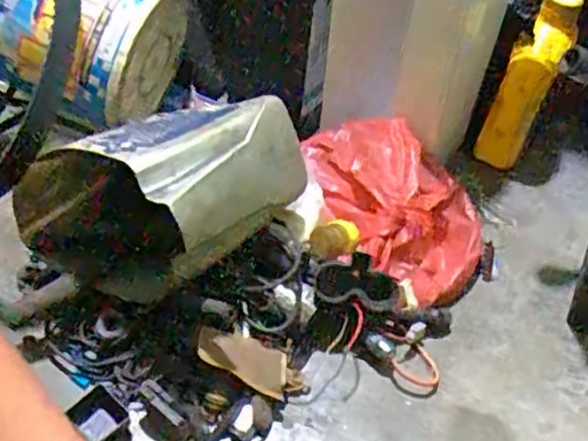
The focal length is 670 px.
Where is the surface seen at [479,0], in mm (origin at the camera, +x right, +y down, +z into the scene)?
(215, -255, 770)

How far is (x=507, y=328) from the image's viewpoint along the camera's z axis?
70.9cm

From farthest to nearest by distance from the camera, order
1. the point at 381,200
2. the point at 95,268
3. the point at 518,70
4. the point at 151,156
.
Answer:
the point at 518,70, the point at 381,200, the point at 95,268, the point at 151,156

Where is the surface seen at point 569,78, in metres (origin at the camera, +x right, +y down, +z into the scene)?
(0.318, -0.164, 0.770)

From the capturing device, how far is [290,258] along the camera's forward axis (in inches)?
25.00

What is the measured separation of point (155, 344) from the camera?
0.619m

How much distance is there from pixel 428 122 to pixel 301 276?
42.7 centimetres

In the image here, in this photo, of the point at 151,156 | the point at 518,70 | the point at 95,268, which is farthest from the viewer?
the point at 518,70

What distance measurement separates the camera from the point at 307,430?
0.622 m

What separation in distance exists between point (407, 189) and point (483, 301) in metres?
0.151

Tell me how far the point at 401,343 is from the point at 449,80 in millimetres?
408

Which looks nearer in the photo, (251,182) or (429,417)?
(251,182)

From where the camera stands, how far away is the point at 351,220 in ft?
2.366

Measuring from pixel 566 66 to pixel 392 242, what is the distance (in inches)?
11.49

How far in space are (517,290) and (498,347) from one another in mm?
83

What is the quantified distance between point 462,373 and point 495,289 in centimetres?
12.0

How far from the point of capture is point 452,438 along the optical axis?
0.623 m

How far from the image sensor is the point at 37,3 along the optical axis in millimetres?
661

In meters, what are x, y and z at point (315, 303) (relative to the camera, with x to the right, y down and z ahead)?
(0.021, 0.082, 0.657)

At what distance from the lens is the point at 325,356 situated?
66.1cm

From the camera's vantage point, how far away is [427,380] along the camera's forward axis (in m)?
0.657

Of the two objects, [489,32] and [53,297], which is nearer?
[53,297]

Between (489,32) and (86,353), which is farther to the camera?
(489,32)
